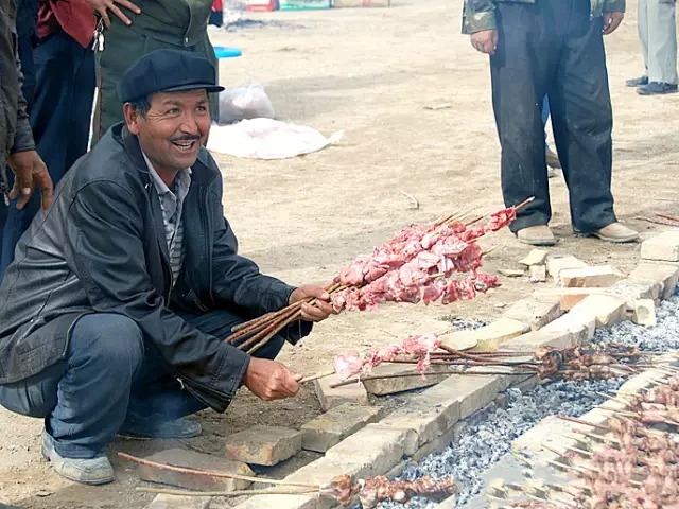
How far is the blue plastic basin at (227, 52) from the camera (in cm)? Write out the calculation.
Endpoints: (214, 52), (242, 52)
True size ~ 25.6 cm
Size in pixels = 242 - 214 = 28 px
Focal length ~ 1170 px
Distance from the camera = focal length * true size / size in pixels = 1170 * 25.6 / 28 = 1069.7 cm
